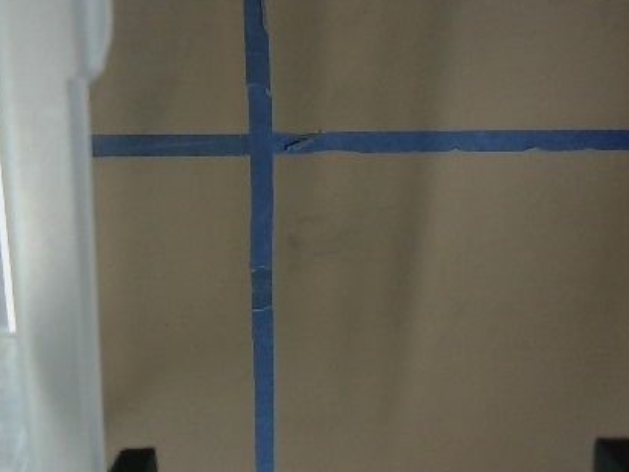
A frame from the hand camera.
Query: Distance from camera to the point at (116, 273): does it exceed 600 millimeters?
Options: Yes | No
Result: No
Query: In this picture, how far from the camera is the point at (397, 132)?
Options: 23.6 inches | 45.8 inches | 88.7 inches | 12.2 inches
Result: 12.2 inches
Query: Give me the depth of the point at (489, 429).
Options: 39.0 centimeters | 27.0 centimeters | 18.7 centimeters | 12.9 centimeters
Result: 39.0 centimeters
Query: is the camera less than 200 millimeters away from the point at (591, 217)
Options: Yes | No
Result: No
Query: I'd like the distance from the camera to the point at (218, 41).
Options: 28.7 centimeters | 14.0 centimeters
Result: 28.7 centimeters
